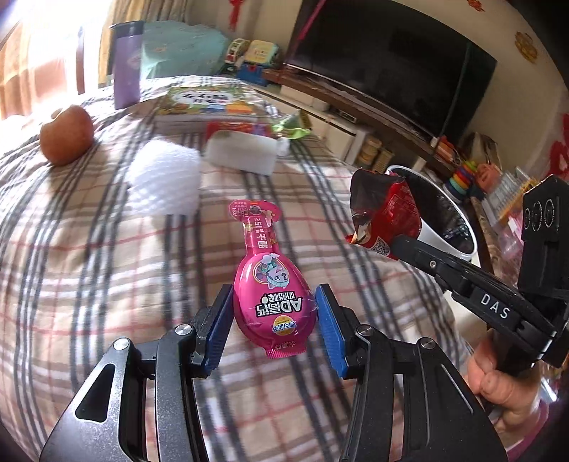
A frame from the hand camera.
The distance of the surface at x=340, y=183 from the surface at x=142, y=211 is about 23 centimetres.
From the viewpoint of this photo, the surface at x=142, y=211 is 15 centimetres away.
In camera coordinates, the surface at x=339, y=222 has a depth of 23 centimetres.
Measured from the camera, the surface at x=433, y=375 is 5 centimetres away.
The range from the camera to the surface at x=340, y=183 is 28 centimetres.
